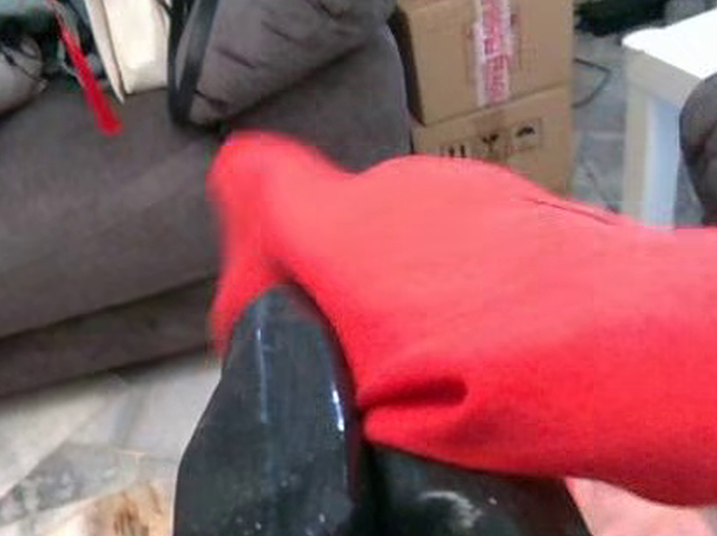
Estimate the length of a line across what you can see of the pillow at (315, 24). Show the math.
Actual span ≈ 18.7 cm
Endpoints: (210, 24), (381, 24)
Span in pixels = 381 - 210 = 171 px
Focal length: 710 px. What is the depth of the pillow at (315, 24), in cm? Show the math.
Depth = focal length × actual span / span in pixels = 710 × 18.7 / 171 = 77.6 cm
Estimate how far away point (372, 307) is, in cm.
6.6
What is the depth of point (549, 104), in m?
1.044
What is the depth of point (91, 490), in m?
1.070
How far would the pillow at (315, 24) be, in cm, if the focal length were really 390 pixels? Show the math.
Depth = focal length × actual span / span in pixels = 390 × 18.7 / 171 = 42.6 cm
